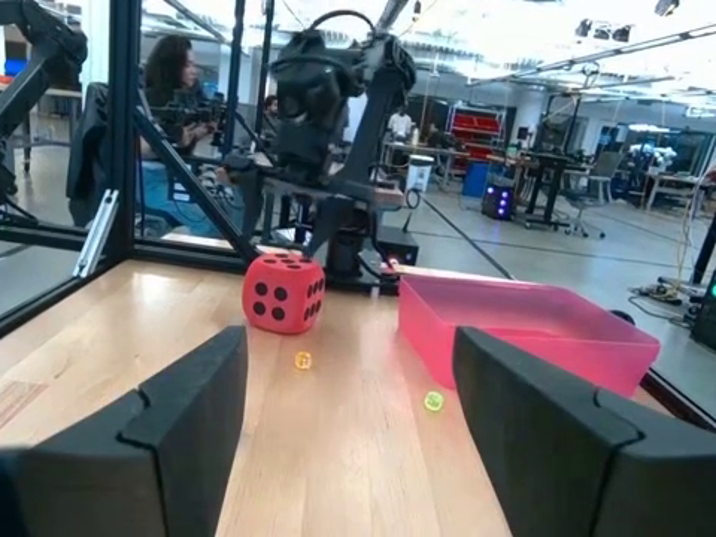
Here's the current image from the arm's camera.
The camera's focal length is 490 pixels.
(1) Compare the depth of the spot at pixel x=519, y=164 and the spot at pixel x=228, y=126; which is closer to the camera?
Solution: Of the spot at pixel x=519, y=164 and the spot at pixel x=228, y=126, the lower depth value goes to the spot at pixel x=228, y=126.
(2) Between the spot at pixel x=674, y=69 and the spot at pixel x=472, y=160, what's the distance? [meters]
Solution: Measured point to point, the spot at pixel x=674, y=69 and the spot at pixel x=472, y=160 are 1.93 meters apart.
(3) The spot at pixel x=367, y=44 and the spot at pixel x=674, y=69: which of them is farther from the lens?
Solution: Checking the spot at pixel x=367, y=44 against the spot at pixel x=674, y=69, the farther from the camera turns out to be the spot at pixel x=674, y=69.
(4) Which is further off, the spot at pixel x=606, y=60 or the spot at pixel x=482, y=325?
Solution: Out of the spot at pixel x=606, y=60 and the spot at pixel x=482, y=325, the one further from the camera is the spot at pixel x=606, y=60.
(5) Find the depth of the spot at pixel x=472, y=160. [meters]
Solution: The spot at pixel x=472, y=160 has a depth from the camera of 5.11 meters.
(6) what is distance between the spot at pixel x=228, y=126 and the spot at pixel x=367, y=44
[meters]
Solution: distance from the spot at pixel x=228, y=126 to the spot at pixel x=367, y=44 is roughly 1.75 meters
